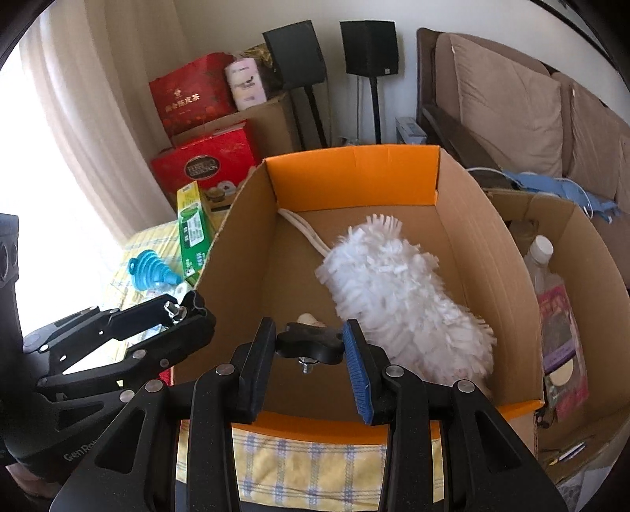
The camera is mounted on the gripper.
Distance of the point at x=391, y=317 relative to the open cardboard box @ x=484, y=244? A rough figure will do.
About 0.12 meters
In three-dimensional space, how far apart are the point at x=265, y=370 and the point at x=419, y=336? A rough figure will do.
About 0.12 meters
From where this photo was taken, how far away is the open cardboard box @ x=484, y=244? A rough figure will do.
About 0.19 meters
Give the depth of the point at x=391, y=317 relative to the camera. A rough figure will do.
About 0.18 meters
depth from camera for the point at x=419, y=336
A rough figure will do.
About 0.16 meters
How far back from the lens is the point at x=366, y=397? A rough figure will do.
About 0.07 meters
Checking: how far is the point at x=223, y=292 from the point at x=226, y=192? A rough figure will do.
About 0.57 meters
